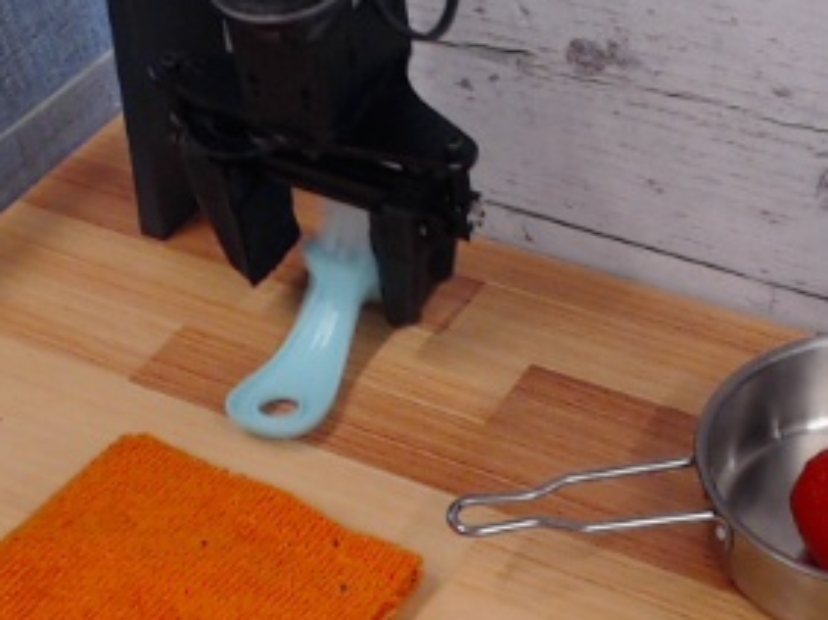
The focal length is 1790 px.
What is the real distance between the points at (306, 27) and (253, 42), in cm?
2.4
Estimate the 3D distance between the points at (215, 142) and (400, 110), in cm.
5.8
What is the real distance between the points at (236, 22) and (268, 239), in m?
0.105
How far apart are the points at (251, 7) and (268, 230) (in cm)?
10.5
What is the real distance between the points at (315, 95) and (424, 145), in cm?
3.2
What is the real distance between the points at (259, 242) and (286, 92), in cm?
7.5
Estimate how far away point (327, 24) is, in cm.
46.3
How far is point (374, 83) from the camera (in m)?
0.497
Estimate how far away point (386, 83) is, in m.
0.503
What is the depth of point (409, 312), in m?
0.528
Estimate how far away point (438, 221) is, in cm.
50.2
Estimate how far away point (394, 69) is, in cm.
50.5
